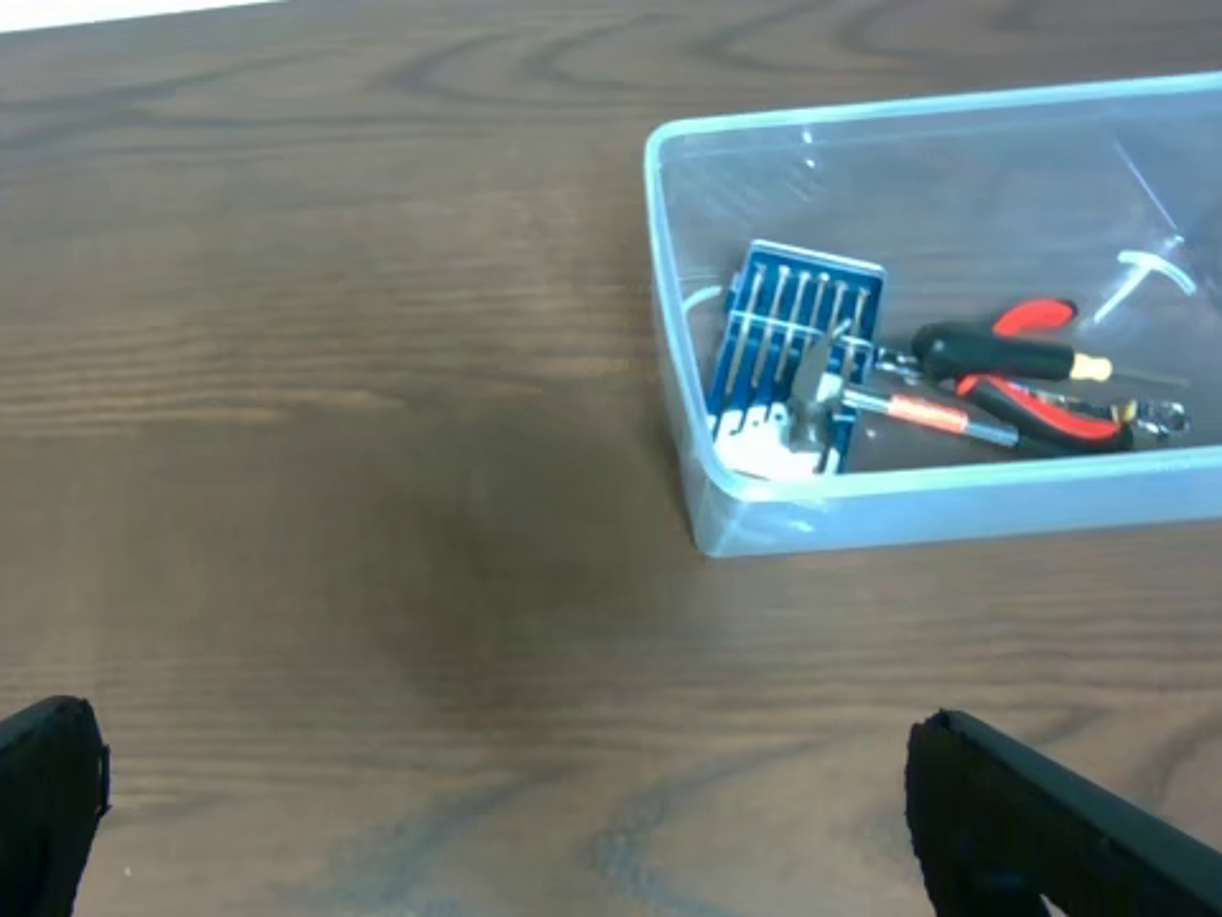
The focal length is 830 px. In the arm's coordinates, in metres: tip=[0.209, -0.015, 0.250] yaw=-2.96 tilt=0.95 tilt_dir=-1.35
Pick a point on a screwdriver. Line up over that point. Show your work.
Screwdriver: pixel (955, 347)
Going straight down, the gripper lands at: (541, 857)
Offset right in the picture ≈ 0.190 m
Offset up in the picture ≈ 0.206 m
Picture right, in the arm's axes = (cos(yaw), sin(yaw)) = (cos(-2.96), sin(-2.96)) = (-0.984, -0.181)
Picture up, in the arm's axes = (-sin(yaw), cos(yaw)) = (0.181, -0.984)
Move = offset right × picture right + offset up × picture up = 0.190 × (-0.984, -0.181) + 0.206 × (0.181, -0.984) = (-0.150, -0.237) m
Goal = tip + move = (0.209, -0.015) + (-0.150, -0.237) = (0.059, -0.252) m
Distance to move = √((-0.150)² + (-0.237)²) = 0.280 m
Lined up before moving (within 0.02 m)? 0.280 ≥ 0.02, so no
